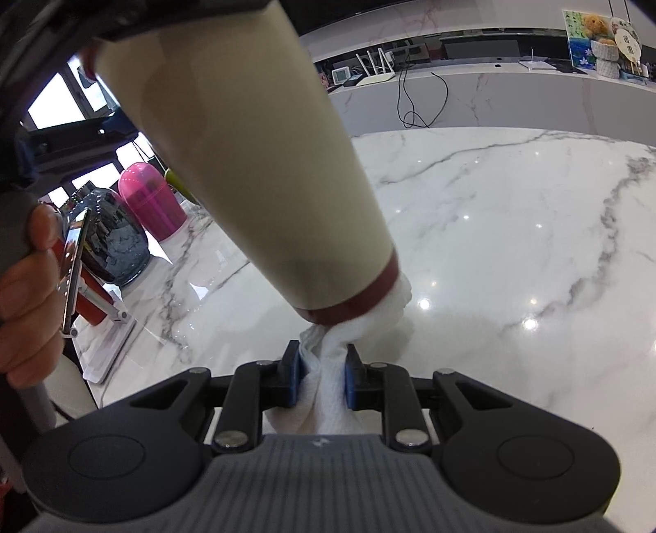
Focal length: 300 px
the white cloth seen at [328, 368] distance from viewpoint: 11.5cm
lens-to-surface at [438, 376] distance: 8.6cm
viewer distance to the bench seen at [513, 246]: 20.9cm
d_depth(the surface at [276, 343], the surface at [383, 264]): 9.5cm
